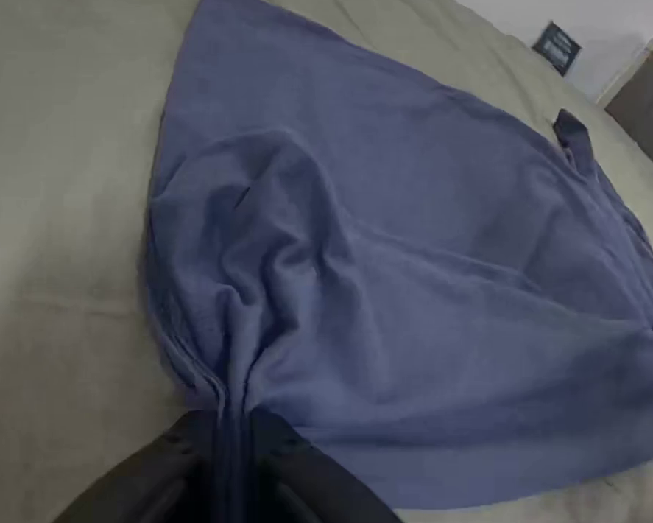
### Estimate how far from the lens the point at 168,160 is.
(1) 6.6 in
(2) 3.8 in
1

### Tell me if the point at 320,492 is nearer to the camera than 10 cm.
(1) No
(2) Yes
2

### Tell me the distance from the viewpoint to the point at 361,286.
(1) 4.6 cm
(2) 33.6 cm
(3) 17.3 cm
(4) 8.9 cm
3

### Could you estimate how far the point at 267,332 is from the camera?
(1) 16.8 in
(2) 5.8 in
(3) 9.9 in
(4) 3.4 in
2

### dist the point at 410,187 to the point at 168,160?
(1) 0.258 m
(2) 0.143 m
2

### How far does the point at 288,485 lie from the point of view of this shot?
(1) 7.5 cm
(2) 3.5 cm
1

